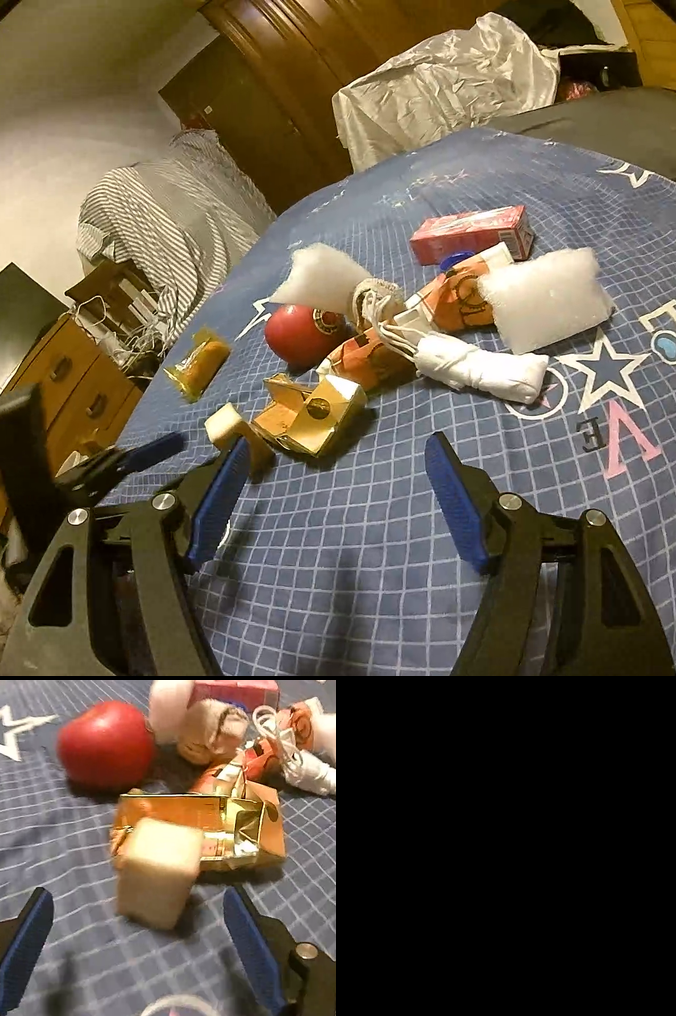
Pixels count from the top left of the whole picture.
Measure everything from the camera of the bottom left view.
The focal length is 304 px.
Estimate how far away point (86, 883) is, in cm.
16.3
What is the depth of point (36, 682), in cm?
42.9
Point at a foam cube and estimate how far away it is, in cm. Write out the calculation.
Location: (157, 879)
Opposite edges: (119, 855), (193, 886)
Span in the image = √((193 - 119)² + (886 - 855)²) = 80 px
Physical span ≈ 3.4 cm
Distance from the camera = focal length · physical span / span in the image = 304 · 3.4 / 80 = 12.9 cm
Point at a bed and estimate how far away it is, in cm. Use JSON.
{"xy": [18, 807], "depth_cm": 21.5}
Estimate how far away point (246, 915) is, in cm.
9.1
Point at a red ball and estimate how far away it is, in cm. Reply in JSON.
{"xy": [107, 746], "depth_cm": 20.8}
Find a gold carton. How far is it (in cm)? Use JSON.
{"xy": [216, 832], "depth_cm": 15.6}
